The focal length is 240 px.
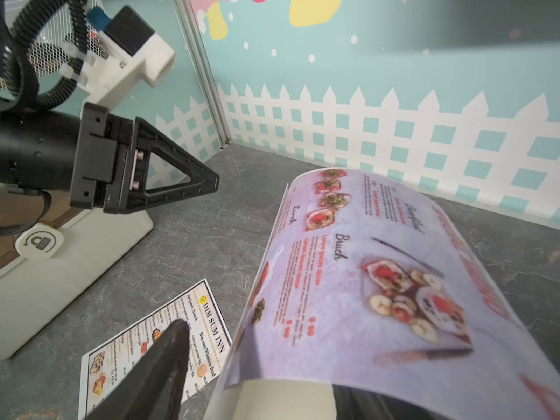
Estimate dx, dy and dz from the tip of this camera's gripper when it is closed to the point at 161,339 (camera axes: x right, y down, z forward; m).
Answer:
(-0.031, -0.008, -0.020)

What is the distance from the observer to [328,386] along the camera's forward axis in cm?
26.2

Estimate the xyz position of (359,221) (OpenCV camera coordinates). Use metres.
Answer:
(0.035, 0.004, 0.108)

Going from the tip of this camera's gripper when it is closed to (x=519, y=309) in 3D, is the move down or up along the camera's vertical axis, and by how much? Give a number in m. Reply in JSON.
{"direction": "down", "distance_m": 0.063}

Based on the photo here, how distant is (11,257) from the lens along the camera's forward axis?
0.307 meters

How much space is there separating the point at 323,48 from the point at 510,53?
0.880 ft

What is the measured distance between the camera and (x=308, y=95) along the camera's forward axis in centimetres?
53.4

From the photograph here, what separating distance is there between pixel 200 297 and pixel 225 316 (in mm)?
58

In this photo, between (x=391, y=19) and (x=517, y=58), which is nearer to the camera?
(x=517, y=58)

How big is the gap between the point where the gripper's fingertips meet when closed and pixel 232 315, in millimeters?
284

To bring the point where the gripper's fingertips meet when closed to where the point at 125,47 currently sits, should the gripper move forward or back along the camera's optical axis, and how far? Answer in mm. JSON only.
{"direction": "forward", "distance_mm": 73}

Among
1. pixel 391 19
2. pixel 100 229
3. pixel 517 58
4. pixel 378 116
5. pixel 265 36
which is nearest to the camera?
pixel 517 58

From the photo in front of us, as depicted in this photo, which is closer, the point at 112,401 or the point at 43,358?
the point at 112,401

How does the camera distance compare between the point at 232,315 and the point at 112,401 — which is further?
the point at 232,315

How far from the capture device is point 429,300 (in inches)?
3.06

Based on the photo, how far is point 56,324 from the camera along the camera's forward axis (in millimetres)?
379

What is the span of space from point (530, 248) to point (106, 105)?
0.536 meters

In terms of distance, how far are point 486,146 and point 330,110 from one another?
0.271 m

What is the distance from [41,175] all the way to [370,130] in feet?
1.684

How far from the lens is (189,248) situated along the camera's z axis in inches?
18.03

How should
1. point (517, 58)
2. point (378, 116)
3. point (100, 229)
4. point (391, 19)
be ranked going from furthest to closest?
point (378, 116)
point (100, 229)
point (391, 19)
point (517, 58)

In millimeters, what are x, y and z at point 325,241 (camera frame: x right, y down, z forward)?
(18, 12, 100)

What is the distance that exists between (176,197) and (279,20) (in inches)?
18.10

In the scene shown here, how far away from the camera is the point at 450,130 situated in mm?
422

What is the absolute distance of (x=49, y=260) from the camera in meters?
0.346

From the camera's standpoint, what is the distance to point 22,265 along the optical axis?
0.318 metres

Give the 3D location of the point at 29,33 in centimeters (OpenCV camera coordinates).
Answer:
(-14.2, -9.3, 11.7)
